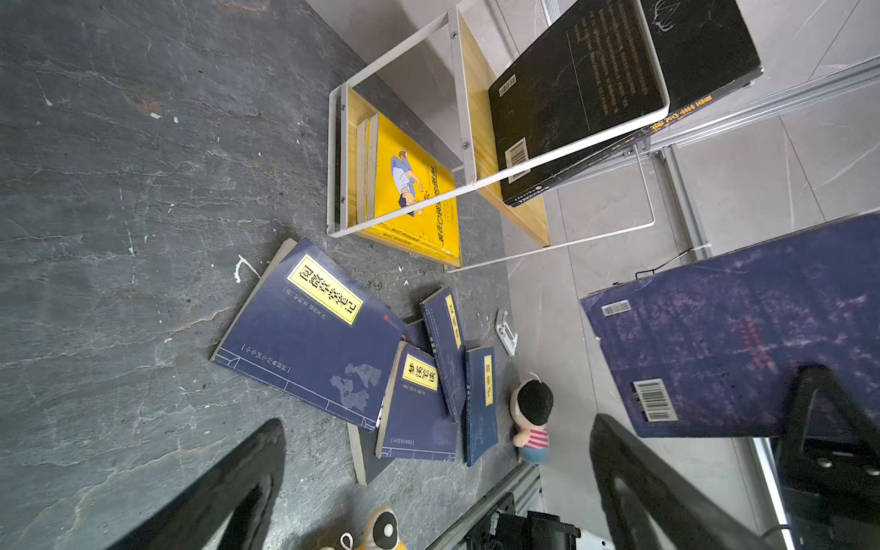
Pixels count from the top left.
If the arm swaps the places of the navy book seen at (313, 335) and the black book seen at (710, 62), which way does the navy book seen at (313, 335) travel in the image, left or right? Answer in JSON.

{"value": "right"}

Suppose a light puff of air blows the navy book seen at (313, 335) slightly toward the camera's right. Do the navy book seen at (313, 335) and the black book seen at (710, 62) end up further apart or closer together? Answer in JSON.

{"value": "closer together"}

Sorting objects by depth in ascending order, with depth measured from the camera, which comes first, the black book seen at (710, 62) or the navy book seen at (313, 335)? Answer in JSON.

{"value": "the black book"}

